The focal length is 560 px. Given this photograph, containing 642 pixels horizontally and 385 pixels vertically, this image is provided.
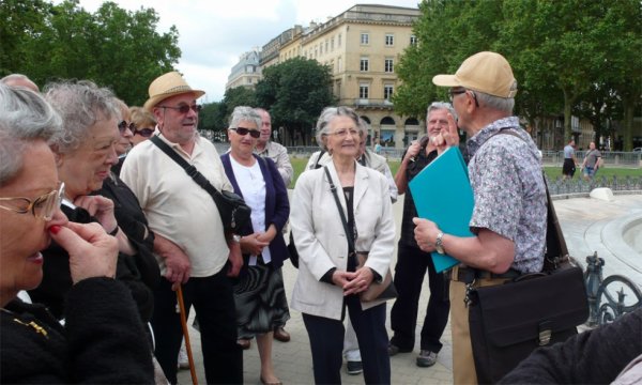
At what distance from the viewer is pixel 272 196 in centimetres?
486

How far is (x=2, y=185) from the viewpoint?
1.52m

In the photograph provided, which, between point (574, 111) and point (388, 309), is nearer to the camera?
point (388, 309)

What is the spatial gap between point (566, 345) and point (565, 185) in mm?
18219

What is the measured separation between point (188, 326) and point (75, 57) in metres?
43.4

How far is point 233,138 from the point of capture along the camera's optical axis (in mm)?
4883

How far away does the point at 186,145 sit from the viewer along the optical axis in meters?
3.96

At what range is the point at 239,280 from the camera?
464cm

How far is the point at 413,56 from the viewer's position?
55.4 meters

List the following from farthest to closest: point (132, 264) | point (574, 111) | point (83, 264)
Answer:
1. point (574, 111)
2. point (132, 264)
3. point (83, 264)

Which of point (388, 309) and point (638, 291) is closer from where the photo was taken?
point (638, 291)

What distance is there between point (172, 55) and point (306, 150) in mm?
17715

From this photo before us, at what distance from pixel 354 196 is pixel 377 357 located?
1.09 m

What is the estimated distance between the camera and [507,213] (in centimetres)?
266

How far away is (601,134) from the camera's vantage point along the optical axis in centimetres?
6359

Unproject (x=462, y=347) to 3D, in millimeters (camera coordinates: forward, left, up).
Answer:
(2934, -748, -815)

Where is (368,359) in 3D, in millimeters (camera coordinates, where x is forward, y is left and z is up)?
(3648, -312, -1098)

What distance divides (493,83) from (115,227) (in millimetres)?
2031

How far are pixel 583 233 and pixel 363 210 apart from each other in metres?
8.61

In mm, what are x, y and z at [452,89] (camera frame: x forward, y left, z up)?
(3068, -723, 569)

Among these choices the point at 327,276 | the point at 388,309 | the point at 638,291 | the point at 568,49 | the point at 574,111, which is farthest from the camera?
the point at 574,111

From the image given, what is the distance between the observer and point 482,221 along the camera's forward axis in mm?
2666

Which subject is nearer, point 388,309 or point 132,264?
point 132,264
